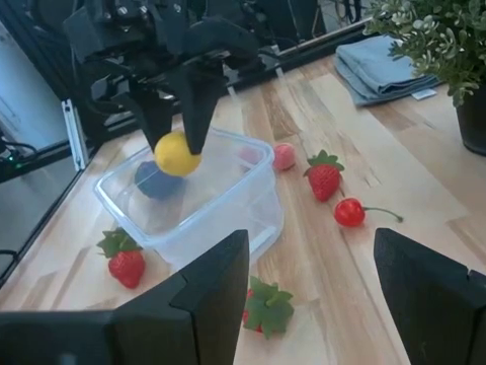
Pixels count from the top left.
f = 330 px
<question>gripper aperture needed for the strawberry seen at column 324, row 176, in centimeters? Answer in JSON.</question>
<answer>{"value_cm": 3.5}</answer>
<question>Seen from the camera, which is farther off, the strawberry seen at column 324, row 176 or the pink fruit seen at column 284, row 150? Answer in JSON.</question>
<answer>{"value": "pink fruit"}</answer>
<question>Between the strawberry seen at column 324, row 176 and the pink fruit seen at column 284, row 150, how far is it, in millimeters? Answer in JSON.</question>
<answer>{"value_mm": 84}</answer>
